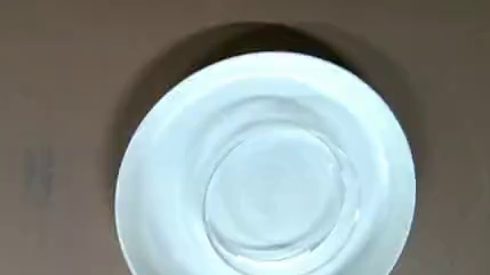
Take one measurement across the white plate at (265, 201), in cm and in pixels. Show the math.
Real size ≈ 18.3 cm
Edges: (121, 244), (409, 148)
Size in the image = √((409 − 121)² + (244 − 148)²) = 304 px
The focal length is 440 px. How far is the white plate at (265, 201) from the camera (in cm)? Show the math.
Distance from the camera = focal length × real size ÷ size in the image = 440 × 18.3 ÷ 304 = 26.5 cm
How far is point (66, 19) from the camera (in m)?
0.26
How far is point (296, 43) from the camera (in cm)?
26.6
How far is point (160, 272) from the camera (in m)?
0.28
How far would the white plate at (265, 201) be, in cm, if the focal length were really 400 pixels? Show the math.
Distance from the camera = focal length × real size ÷ size in the image = 400 × 18.3 ÷ 304 = 24.1 cm
